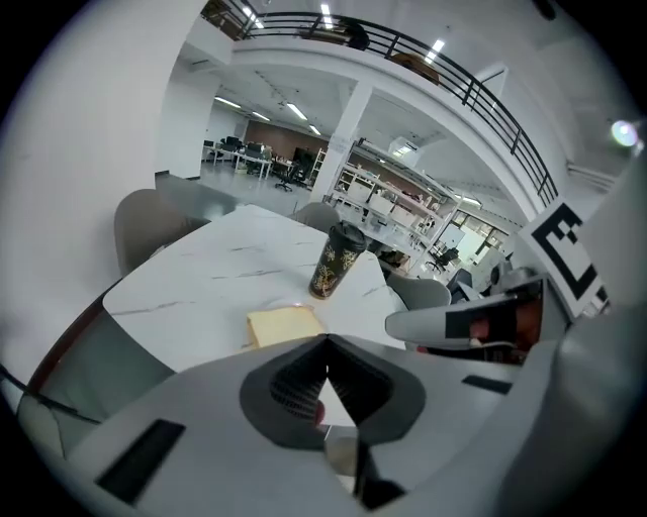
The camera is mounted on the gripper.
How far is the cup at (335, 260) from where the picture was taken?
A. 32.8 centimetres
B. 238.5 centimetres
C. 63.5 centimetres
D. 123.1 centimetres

A

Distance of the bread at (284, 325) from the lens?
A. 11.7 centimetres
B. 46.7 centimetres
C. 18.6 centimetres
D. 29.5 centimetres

D

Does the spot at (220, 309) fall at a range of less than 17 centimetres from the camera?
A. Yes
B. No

B

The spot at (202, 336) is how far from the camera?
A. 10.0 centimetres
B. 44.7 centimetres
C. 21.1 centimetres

C

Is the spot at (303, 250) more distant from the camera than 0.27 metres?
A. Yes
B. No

A

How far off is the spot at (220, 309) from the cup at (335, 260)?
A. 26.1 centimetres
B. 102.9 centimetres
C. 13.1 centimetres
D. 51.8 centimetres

A

